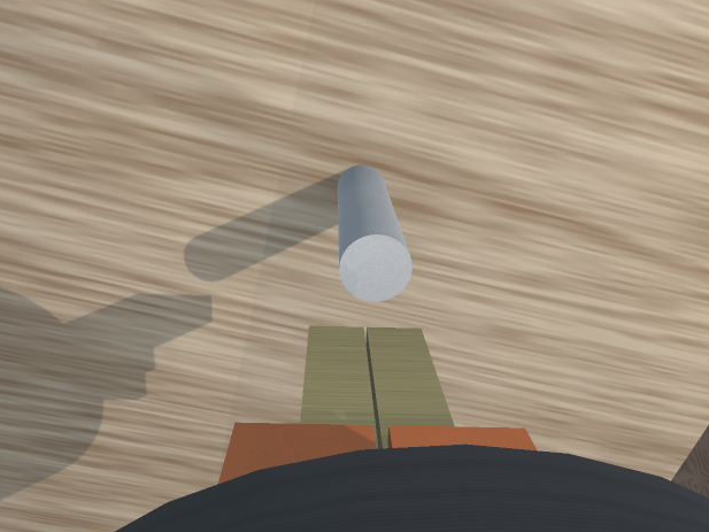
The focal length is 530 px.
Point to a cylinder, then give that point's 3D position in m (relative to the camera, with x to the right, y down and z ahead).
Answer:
[370,237], at (0.004, -0.008, 0.141)

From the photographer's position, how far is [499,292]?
24.5 centimetres

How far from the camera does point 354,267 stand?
14.4cm

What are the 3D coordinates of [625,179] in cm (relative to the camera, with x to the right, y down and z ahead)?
(11.4, -3.6, 22.7)

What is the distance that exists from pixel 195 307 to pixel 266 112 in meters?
0.094

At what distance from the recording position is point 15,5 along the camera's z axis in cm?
19.2

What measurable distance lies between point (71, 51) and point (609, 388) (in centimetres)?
28.4

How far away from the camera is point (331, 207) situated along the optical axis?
0.743 feet

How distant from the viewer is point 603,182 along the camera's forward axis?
0.227 m

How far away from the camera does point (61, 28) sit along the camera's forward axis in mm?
196

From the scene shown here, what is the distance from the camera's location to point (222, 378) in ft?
0.848

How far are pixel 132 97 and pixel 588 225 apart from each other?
7.74 inches

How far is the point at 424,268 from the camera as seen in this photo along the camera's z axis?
239mm

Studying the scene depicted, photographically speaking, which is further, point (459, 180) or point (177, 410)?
point (177, 410)

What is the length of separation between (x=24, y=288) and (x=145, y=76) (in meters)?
0.113

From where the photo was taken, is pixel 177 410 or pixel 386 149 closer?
pixel 386 149

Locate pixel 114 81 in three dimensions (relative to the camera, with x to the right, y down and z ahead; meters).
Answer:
(-0.093, -0.071, 0.204)

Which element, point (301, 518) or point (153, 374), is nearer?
point (301, 518)
